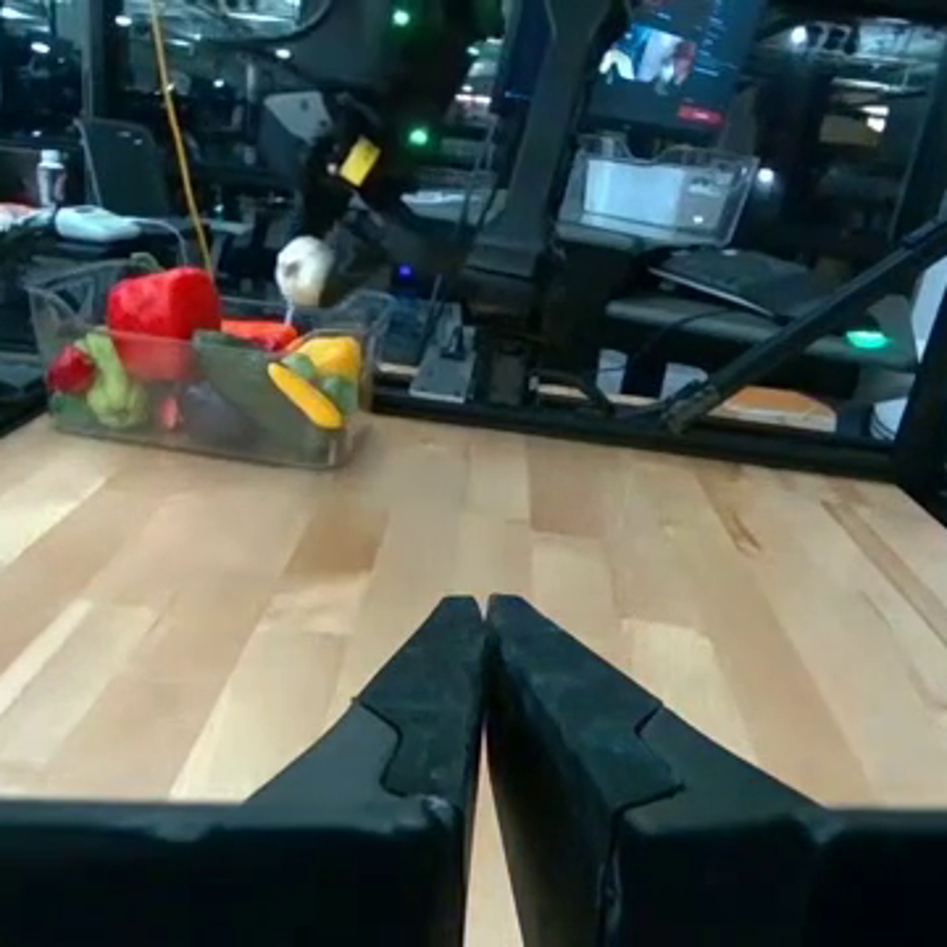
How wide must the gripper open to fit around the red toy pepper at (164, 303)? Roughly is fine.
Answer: 8 cm
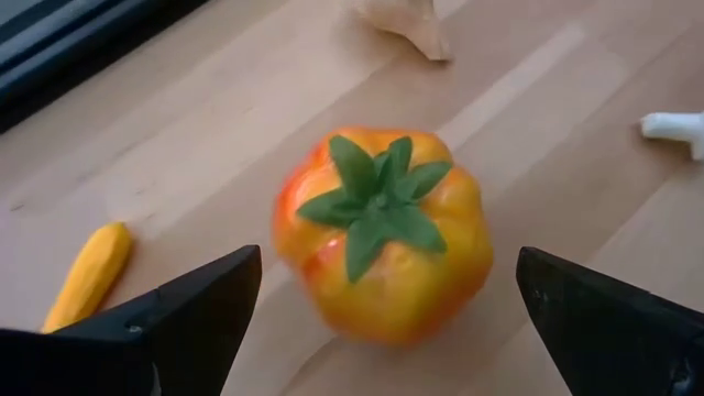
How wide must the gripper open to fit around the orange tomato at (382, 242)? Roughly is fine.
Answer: 6 cm
